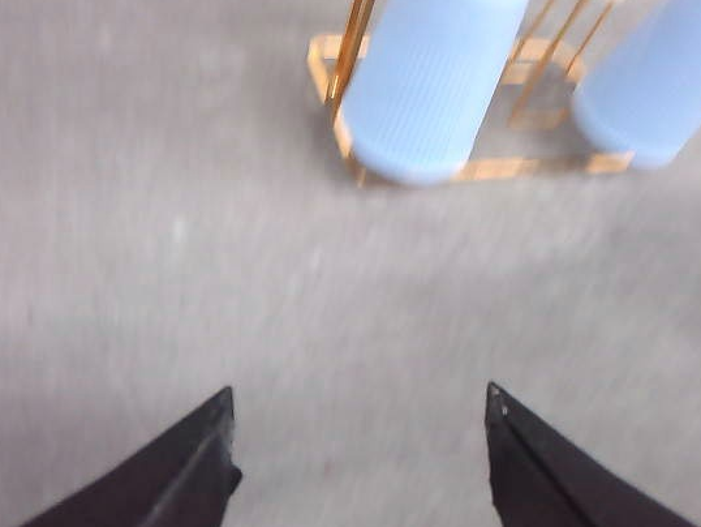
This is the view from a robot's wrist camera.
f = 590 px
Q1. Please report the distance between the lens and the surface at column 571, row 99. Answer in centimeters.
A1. 47.7 centimeters

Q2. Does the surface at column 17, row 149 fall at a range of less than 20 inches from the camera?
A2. yes

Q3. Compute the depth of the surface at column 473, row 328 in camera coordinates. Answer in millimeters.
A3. 343 millimeters

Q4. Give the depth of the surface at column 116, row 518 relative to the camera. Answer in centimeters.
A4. 7.9 centimeters

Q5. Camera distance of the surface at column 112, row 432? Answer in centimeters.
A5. 26.9 centimeters

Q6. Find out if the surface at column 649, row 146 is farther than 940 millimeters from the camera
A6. no

